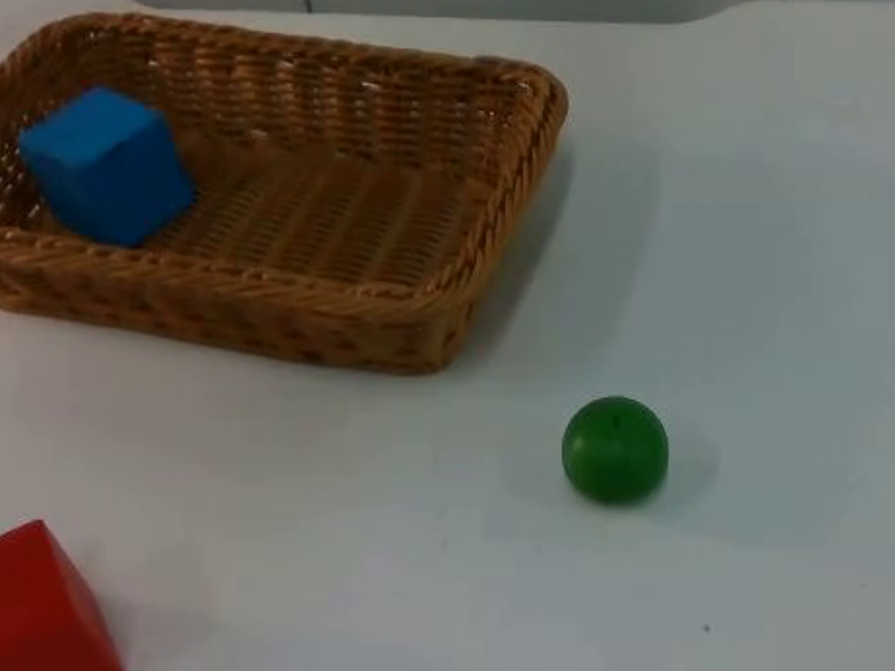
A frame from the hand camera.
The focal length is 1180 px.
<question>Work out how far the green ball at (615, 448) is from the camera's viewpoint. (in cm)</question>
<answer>Depth: 45.6cm.</answer>
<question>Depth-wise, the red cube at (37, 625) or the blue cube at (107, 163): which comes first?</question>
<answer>The red cube sits closer.</answer>
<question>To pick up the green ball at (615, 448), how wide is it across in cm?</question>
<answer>It's about 4.2cm across.</answer>
